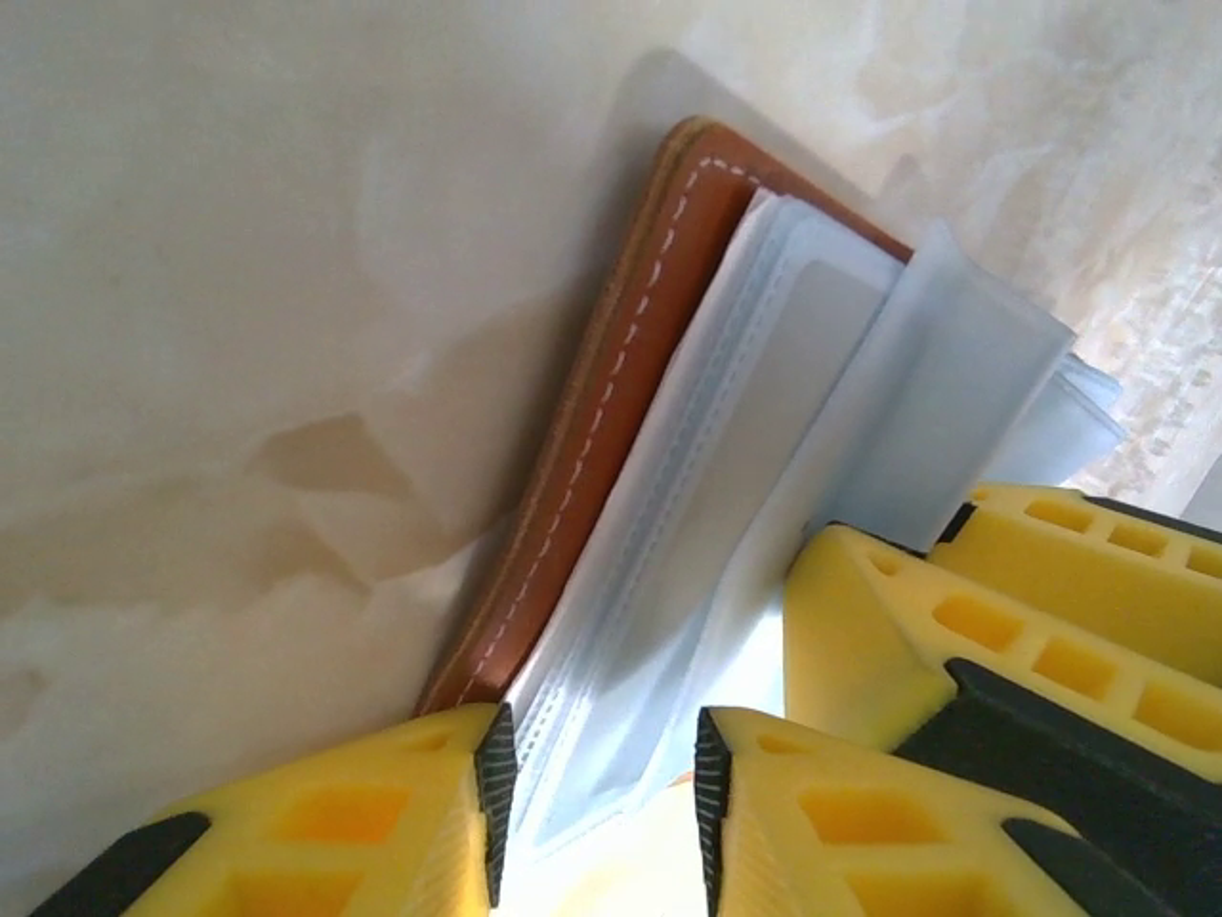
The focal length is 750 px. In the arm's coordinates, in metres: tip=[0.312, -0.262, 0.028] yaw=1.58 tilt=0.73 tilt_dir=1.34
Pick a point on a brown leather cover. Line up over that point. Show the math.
Brown leather cover: at (608, 392)
Going straight down, the gripper lands at: (580, 714)
Offset right in the image ≈ 0.005 m
Offset up in the image ≈ 0.045 m
Image right, in the arm's axes = (cos(yaw), sin(yaw)) = (cos(1.58), sin(1.58)) = (-0.009, 1.000)
Image up, in the arm's axes = (-sin(yaw), cos(yaw)) = (-1.000, -0.009)
Move = offset right × image right + offset up × image up = 0.005 × (-0.009, 1.000) + 0.045 × (-1.000, -0.009) = (-0.045, 0.005) m
Goal = tip + move = (0.312, -0.262) + (-0.045, 0.005) = (0.267, -0.257) m
Length of the move = √((-0.045)² + 0.005²) = 0.045 m
Lined up to begin with (within 0.02 m)? 0.045 ≥ 0.02, so no
